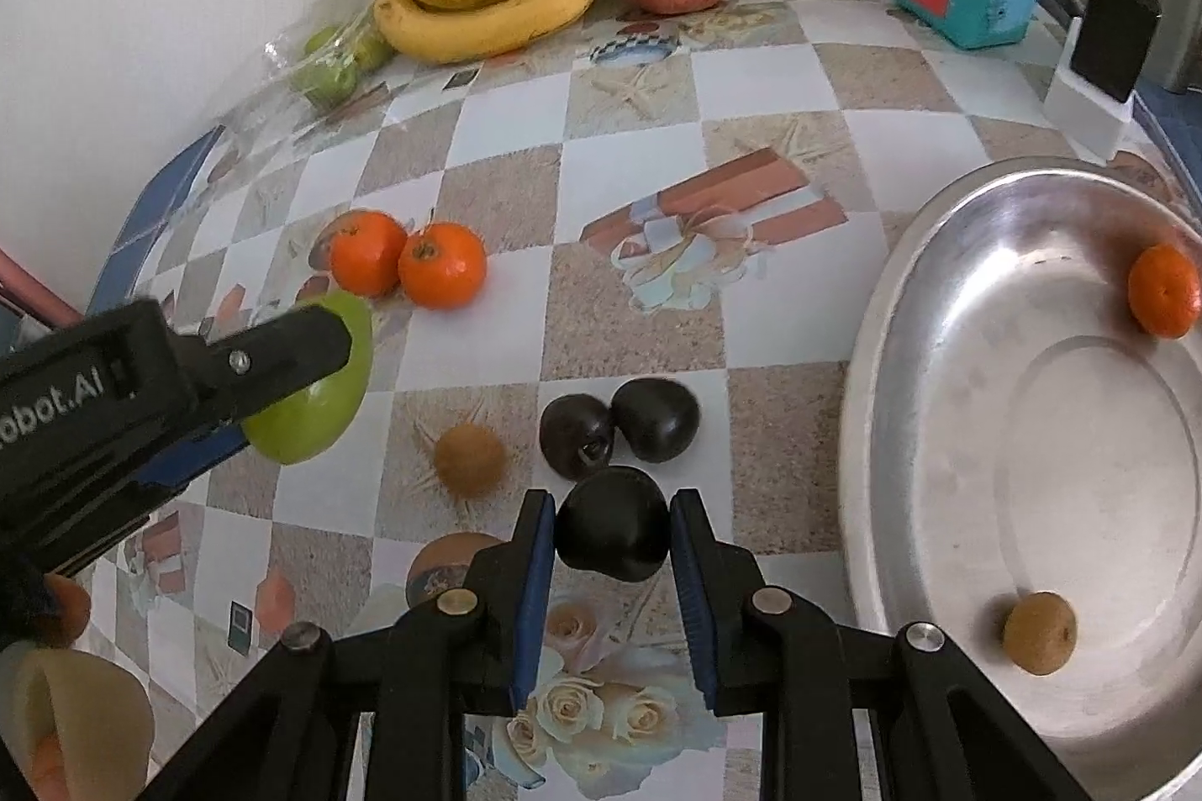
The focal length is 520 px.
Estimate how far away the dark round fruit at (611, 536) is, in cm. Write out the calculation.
Real span ≈ 2.6 cm
Endpoints: (602, 574), (628, 467)
Apparent span = sqrt((628 - 602)^2 + (574 - 467)^2) = 110 px
Depth = focal length * real span / apparent span = 520 * 2.6 / 110 = 12.3 cm
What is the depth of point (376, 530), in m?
0.181
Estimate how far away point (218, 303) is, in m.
0.279
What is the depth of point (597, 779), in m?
0.126
